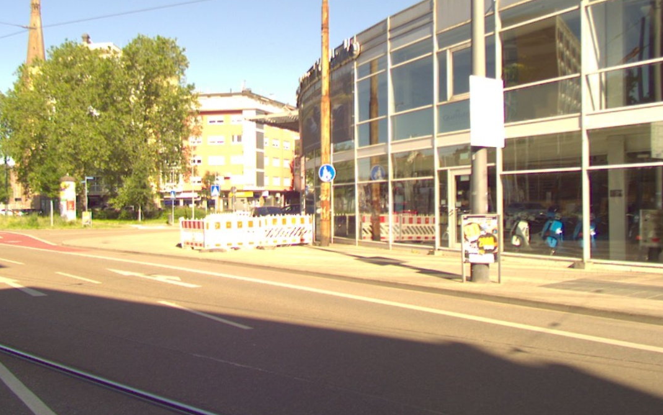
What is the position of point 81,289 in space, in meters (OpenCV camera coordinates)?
(-4.63, 1.49, 10.96)

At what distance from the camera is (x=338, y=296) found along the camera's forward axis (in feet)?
35.1

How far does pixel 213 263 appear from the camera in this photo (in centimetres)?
1797

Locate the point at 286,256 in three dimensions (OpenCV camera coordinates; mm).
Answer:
(-1363, 1408, 18386)

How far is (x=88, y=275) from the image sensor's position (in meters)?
13.8

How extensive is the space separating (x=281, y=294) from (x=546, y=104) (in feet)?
26.3

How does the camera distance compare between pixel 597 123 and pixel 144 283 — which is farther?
pixel 597 123

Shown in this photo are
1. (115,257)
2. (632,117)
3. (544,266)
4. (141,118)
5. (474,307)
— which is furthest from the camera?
(141,118)

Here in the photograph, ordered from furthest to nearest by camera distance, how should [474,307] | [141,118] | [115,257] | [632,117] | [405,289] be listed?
[141,118], [115,257], [632,117], [405,289], [474,307]

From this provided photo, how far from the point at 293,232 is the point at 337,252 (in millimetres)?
3622

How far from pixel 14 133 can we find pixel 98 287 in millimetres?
61381

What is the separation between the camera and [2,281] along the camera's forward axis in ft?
39.9

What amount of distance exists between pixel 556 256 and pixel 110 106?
5430 centimetres

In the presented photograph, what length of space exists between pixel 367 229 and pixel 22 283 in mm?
13991

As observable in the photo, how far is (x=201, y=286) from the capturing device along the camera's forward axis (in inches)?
472

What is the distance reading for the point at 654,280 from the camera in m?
11.9

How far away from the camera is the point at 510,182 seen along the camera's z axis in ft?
115

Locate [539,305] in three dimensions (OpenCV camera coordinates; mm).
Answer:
(3129, 1455, 10118)

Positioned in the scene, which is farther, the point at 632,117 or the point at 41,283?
the point at 632,117

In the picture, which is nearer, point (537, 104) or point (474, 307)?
point (474, 307)

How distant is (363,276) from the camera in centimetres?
1341

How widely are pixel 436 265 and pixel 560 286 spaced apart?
12.4 ft

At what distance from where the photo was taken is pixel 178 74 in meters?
64.7
